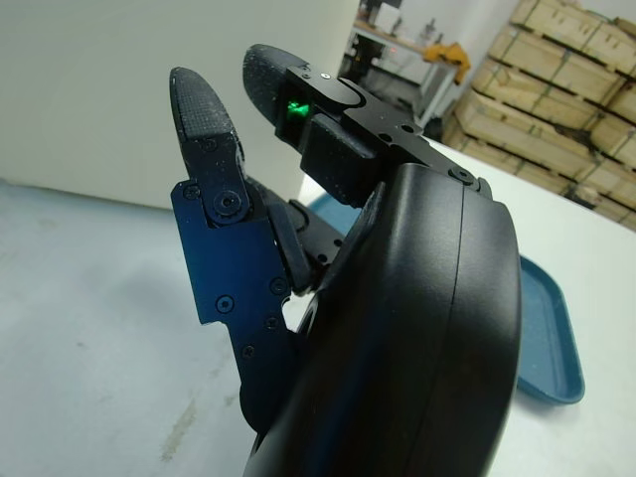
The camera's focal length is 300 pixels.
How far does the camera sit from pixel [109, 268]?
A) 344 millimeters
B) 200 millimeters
B)
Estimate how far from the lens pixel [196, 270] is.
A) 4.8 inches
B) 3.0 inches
B)
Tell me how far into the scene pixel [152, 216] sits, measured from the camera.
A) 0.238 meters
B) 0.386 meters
A)
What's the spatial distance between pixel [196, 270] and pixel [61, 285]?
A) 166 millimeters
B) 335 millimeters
A)
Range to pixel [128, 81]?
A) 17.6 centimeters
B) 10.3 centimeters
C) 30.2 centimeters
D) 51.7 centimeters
A)
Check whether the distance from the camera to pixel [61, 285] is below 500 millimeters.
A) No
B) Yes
B)
